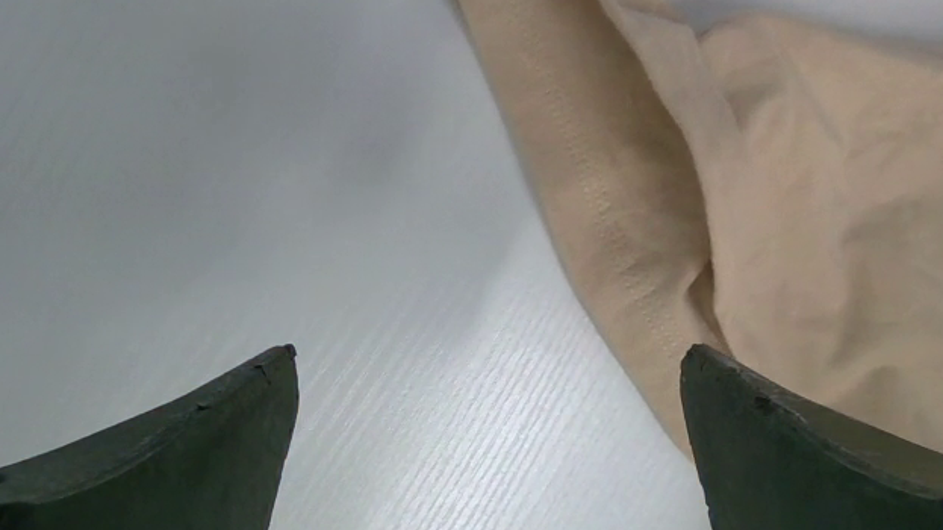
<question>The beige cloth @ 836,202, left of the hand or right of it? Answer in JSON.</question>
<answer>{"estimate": "right"}</answer>
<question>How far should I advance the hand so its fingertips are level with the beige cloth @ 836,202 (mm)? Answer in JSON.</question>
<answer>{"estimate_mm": 96}</answer>
